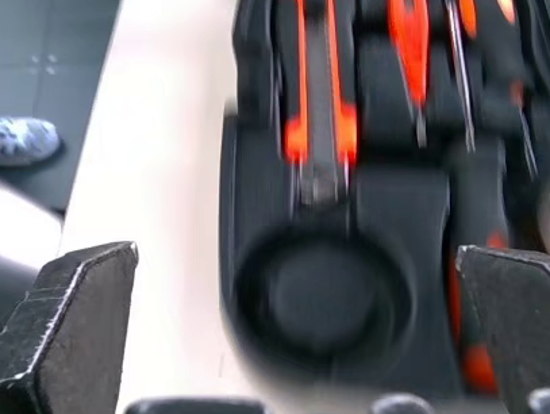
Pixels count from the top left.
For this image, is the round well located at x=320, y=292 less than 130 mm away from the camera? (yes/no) No
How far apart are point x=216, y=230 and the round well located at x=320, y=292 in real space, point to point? About 47 mm
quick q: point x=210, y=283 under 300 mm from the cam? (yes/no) Yes
